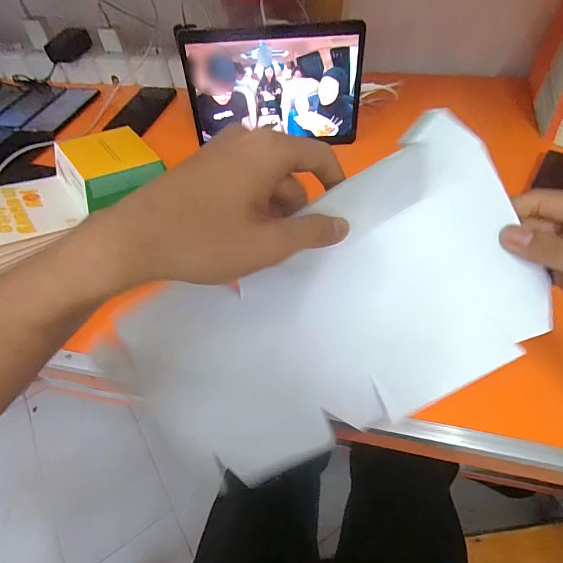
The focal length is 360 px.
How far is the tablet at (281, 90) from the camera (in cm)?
53.1
